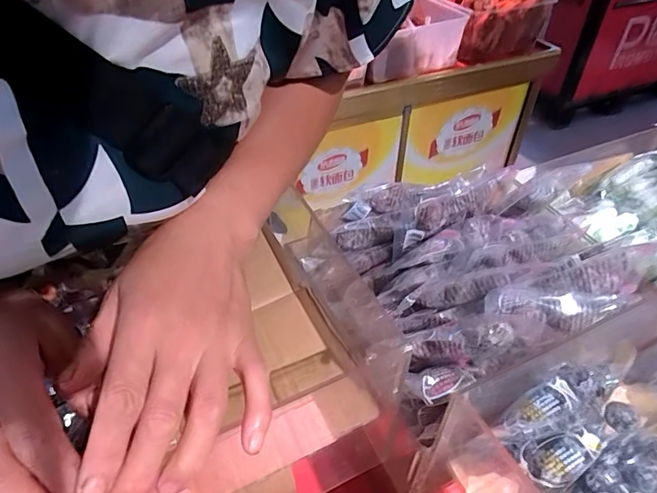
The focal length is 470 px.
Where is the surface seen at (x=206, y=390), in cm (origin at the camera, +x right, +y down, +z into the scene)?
(-6.3, 7.4, 24.0)

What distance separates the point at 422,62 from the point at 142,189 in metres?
1.122

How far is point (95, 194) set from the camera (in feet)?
0.796

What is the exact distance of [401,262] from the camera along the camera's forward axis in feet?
1.428

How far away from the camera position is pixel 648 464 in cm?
28.4

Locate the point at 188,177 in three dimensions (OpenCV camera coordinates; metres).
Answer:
(-0.081, -0.040, 0.272)

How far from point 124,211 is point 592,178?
2.082ft

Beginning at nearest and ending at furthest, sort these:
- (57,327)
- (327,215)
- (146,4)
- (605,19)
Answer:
(146,4) < (57,327) < (327,215) < (605,19)

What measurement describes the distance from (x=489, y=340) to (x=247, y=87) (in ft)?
0.752

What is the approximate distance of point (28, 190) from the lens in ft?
0.724

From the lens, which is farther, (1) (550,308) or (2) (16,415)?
(1) (550,308)

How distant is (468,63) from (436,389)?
1186mm

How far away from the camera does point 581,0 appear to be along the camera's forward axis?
2171mm

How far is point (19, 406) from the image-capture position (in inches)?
8.64

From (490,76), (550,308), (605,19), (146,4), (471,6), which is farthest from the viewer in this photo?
(605,19)

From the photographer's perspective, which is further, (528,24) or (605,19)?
(605,19)

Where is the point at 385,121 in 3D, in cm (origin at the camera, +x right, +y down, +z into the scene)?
(15.5, -34.2, 128.4)

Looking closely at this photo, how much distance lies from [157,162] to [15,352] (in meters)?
0.117

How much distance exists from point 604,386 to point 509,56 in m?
1.328

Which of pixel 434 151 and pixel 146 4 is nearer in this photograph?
pixel 146 4

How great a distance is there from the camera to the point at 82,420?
0.256 metres

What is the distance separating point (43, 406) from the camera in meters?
0.223

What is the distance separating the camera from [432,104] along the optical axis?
1.333 m
